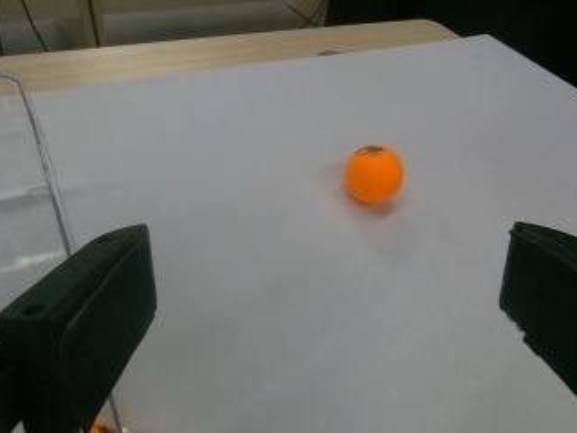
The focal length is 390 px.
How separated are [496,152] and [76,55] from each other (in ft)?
1.341

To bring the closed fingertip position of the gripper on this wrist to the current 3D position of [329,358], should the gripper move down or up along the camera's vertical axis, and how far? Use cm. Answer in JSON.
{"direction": "down", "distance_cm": 6.5}

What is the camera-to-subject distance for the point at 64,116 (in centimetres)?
28.5

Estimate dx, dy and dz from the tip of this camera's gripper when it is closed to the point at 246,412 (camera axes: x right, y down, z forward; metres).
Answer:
(-0.029, 0.081, 0.062)

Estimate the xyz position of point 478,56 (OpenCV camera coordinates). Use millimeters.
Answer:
(239, -201, 489)

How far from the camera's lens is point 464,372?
0.677 ft

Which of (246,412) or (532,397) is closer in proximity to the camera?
(246,412)

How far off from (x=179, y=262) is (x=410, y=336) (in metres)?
0.135

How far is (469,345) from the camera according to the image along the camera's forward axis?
0.218 m

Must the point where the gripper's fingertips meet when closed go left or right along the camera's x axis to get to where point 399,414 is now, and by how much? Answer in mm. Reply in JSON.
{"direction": "right", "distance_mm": 44}

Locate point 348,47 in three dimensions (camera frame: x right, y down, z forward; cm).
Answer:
(7.6, -21.4, 49.5)

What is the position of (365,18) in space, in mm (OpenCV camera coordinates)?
(248, -640, 1263)

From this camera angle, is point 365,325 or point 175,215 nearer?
point 365,325

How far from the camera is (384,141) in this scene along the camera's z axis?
0.334m

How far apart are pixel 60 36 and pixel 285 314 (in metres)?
1.768

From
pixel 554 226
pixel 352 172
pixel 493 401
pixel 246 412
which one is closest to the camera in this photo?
pixel 246 412

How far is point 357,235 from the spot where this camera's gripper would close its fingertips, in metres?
0.150

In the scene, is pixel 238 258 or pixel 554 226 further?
pixel 554 226

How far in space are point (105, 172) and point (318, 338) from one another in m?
0.173

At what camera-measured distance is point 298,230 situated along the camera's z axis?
253 millimetres

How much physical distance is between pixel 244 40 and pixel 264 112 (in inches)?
6.95

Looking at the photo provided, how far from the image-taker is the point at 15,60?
0.358 meters

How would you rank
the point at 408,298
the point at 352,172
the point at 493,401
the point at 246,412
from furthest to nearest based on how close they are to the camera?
the point at 352,172 > the point at 408,298 > the point at 493,401 > the point at 246,412

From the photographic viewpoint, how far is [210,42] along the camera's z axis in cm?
44.0

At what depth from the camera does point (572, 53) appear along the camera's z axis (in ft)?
2.642

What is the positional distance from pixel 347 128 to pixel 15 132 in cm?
24.8

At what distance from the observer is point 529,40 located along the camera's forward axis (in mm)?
880
